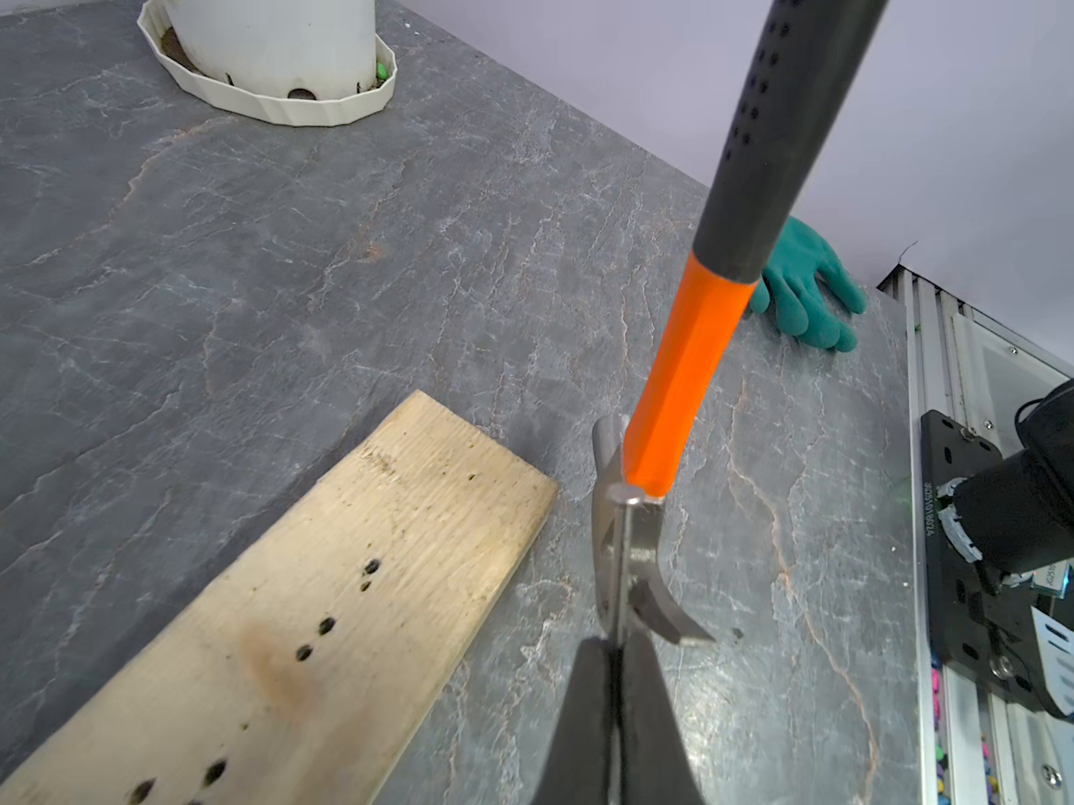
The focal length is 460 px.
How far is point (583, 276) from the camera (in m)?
0.351
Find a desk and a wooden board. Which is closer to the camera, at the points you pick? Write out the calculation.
Desk: pixel (154, 249), depth: about 25.2 cm
Wooden board: pixel (296, 623), depth: about 15.2 cm
Comparison: 15.2 < 25.2
Closer: wooden board
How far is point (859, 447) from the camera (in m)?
0.342
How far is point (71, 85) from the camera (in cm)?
29.6
